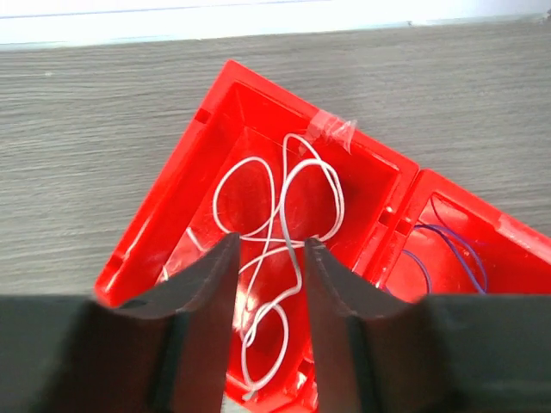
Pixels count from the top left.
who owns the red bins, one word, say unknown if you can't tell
Unknown

Looking at this photo, what's the depth of the red bin at column 207, row 163? A rough figure will do.
Looking through the camera, the red bin at column 207, row 163 is about 21 centimetres away.

If you measured straight from the spot at pixel column 323, row 356 to the red bin at column 207, row 163 with a ruler, what would you get? A rough figure will do.
Taking depth into account, the spot at pixel column 323, row 356 and the red bin at column 207, row 163 are 15 centimetres apart.

What distance is the spot at pixel column 536, row 249 from the camera at? A rough figure will do.
From the lens, the spot at pixel column 536, row 249 is about 18 centimetres away.

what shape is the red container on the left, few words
rectangular open-topped box

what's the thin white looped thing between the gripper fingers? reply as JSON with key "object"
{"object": "cord"}

